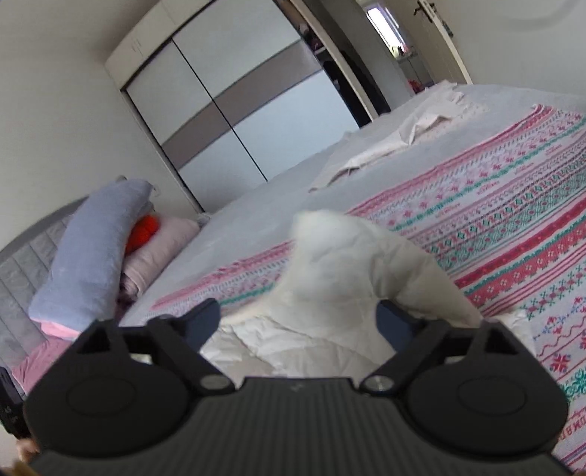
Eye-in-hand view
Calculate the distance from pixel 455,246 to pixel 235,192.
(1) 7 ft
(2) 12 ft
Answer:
1
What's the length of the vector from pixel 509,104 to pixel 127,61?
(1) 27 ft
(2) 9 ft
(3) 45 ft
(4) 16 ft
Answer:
2
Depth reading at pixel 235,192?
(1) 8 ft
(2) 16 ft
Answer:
1
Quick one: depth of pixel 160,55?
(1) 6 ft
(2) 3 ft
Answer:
1
